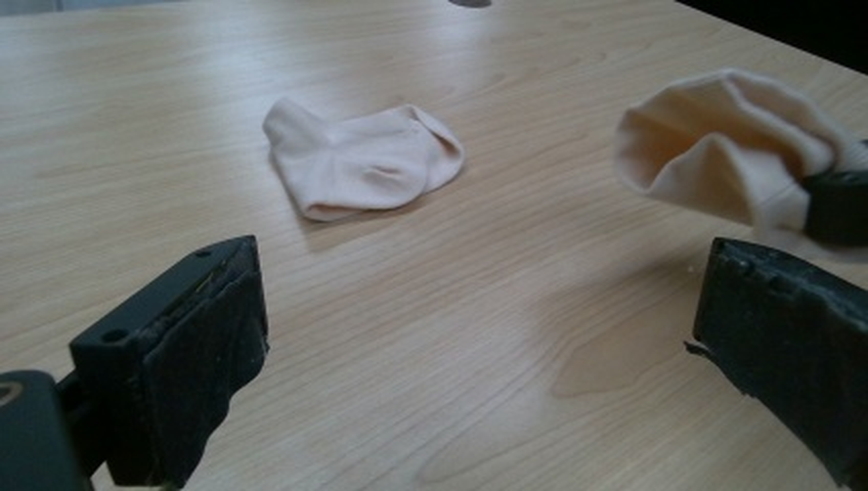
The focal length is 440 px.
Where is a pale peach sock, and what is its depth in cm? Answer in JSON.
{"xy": [363, 162], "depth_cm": 23.5}
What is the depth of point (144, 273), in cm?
18.7
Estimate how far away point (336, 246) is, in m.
0.207
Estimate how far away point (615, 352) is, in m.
0.178
